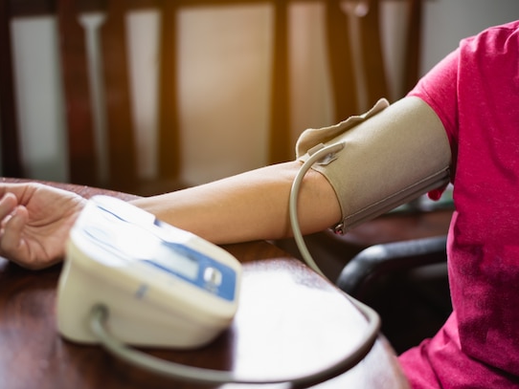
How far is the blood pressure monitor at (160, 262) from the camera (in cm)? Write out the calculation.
Edges: (59, 277), (241, 276)
Real size ≈ 14.2 cm
Apparent size = √((241 − 59)² + (277 − 276)²) = 182 px
Focal length ≈ 580 px
Distance = focal length × real size / apparent size = 580 × 14.2 / 182 = 45.3 cm
